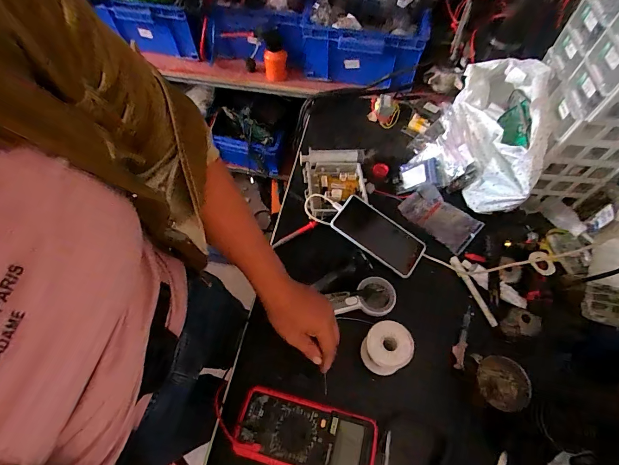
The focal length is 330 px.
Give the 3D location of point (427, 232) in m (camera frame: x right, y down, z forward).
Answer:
(0.219, 0.001, 0.616)

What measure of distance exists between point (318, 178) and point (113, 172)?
1.522 ft

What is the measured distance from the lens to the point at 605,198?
22.61 inches

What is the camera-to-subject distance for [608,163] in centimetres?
53.4

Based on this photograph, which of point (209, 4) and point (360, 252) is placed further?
point (209, 4)

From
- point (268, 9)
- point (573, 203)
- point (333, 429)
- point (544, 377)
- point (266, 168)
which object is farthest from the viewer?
point (266, 168)

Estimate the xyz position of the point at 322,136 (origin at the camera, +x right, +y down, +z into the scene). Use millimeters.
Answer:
(30, -224, 790)

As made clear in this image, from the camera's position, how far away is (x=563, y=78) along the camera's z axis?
52.0 centimetres

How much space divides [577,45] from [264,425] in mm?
710

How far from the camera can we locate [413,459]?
454mm

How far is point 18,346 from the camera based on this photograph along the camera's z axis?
0.171m

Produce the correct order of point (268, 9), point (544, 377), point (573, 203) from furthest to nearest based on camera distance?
point (268, 9)
point (573, 203)
point (544, 377)

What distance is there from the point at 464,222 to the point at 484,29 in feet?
1.337

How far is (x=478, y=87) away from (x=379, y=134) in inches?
8.48

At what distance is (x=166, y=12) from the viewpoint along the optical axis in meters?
0.861

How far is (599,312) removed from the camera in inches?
20.56

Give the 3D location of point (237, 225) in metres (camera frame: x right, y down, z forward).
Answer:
(-0.081, -0.008, 0.381)

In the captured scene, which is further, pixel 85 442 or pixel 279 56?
pixel 279 56

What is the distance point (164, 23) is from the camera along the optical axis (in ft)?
2.880

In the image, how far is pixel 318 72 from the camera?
0.879 metres

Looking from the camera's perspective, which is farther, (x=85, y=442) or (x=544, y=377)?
(x=544, y=377)

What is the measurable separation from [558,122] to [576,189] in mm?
149

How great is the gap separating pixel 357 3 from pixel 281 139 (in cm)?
41.7
